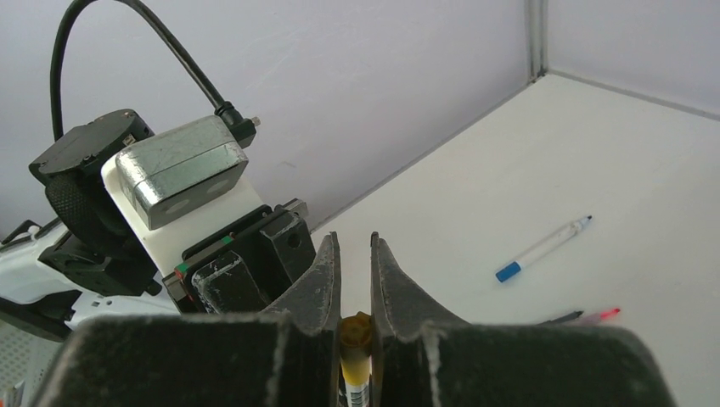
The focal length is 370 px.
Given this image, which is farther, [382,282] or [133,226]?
[133,226]

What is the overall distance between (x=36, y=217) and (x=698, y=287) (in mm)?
884

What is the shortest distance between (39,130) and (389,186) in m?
0.54

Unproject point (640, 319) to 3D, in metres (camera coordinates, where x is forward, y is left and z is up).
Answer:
(0.417, -0.320, -0.133)

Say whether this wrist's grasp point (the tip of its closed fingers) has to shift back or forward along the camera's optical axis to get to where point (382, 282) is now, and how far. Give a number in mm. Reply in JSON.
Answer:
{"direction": "back", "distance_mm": 54}

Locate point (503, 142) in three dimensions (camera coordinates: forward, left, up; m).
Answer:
(0.688, -0.265, 0.115)

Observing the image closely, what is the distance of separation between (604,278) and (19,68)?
77.8 cm

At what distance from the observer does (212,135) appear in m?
0.15

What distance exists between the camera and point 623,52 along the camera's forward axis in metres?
0.65

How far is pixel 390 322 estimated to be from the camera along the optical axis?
6.9cm

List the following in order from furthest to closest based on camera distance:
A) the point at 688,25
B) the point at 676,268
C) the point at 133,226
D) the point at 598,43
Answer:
1. the point at 598,43
2. the point at 688,25
3. the point at 676,268
4. the point at 133,226

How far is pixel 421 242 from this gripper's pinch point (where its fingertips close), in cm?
45.9

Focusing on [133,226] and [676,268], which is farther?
[676,268]

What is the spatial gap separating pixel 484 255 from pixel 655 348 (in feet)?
0.72

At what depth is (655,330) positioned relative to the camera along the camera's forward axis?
0.41 m

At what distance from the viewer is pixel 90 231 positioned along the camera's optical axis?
0.20m

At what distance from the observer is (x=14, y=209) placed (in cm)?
51.9

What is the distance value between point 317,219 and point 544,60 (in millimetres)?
613

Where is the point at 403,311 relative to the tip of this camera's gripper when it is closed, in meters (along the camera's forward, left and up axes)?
(-0.073, -0.010, -0.006)

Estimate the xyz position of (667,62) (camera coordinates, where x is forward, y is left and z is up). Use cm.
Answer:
(60.1, -50.5, 23.5)

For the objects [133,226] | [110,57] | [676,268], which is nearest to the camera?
[133,226]

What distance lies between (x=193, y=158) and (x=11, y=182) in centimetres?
55.0

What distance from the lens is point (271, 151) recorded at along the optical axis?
2.194 feet

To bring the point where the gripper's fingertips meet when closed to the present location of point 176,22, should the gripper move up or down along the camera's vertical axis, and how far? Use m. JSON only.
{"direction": "up", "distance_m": 0.270}

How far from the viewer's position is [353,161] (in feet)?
2.52

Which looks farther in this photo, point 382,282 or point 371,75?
point 371,75

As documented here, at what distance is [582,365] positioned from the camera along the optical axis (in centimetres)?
3.2
